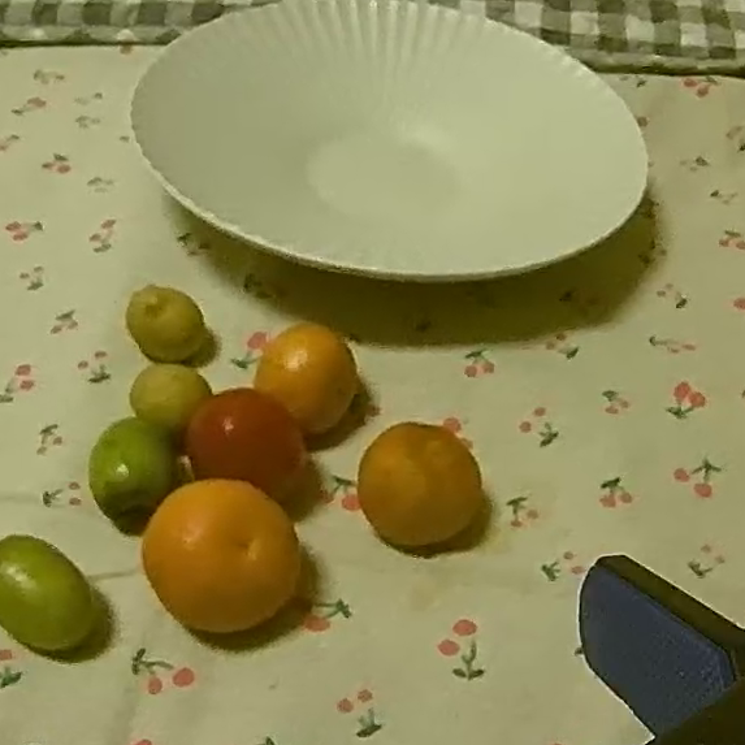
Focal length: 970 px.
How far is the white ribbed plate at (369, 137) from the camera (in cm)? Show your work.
True span ~ 20.3 cm
Opposite edges: (133, 122), (645, 155)
Span in pixels = sqrt((645 - 133)**2 + (155 - 122)**2) = 513 px
Depth = focal length * true span / span in pixels = 970 * 20.3 / 513 = 38.4 cm
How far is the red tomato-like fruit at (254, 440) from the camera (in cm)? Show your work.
True span ~ 3.5 cm
Opposite edges: (188, 424), (306, 454)
Span in pixels = sqrt((306 - 188)**2 + (454 - 424)**2) = 122 px
Depth = focal length * true span / span in pixels = 970 * 3.5 / 122 = 27.8 cm
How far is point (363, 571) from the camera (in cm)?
26.7
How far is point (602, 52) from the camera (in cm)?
45.4
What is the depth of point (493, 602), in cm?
25.7
